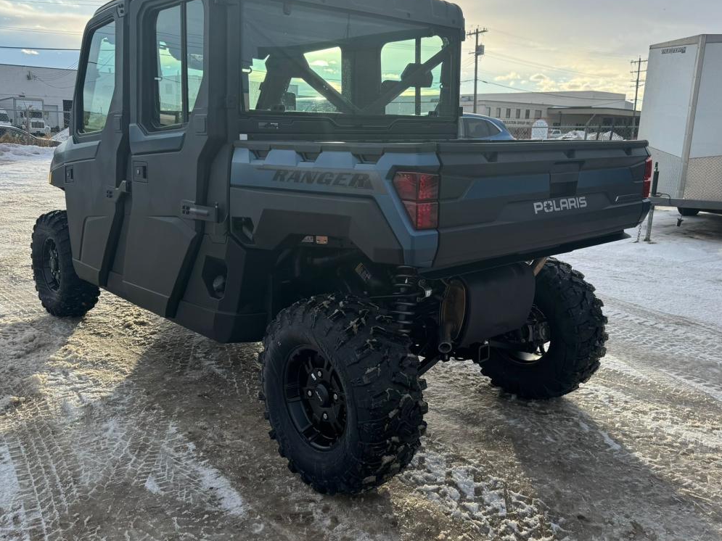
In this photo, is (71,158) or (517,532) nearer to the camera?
(517,532)

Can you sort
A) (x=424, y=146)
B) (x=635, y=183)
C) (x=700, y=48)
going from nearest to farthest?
(x=424, y=146)
(x=635, y=183)
(x=700, y=48)

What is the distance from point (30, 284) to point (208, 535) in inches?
189

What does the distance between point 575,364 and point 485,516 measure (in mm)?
1268

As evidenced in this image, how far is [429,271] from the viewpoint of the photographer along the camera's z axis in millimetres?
2613

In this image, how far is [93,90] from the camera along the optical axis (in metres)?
4.35

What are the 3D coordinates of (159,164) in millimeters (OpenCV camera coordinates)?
(-1176, -617, 3582)

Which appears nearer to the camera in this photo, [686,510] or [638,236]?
[686,510]

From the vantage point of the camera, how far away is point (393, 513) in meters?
2.86

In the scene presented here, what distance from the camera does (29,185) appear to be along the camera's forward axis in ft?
49.0

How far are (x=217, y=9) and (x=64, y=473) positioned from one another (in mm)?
2445

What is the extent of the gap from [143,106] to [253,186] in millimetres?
1207

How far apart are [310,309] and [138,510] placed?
118cm

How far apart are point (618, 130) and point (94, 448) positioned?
126ft

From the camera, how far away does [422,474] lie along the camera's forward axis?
316 centimetres

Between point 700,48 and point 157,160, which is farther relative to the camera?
point 700,48

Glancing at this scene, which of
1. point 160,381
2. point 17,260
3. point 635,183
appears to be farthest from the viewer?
point 17,260

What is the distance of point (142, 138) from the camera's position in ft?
12.2

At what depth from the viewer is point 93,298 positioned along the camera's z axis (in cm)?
526

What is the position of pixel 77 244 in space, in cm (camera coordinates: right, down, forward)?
(-216, -20, 470)

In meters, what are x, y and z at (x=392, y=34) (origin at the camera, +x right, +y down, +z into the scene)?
(0.20, -1.48, 3.82)

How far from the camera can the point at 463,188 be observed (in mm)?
2522

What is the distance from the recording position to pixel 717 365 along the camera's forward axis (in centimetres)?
463
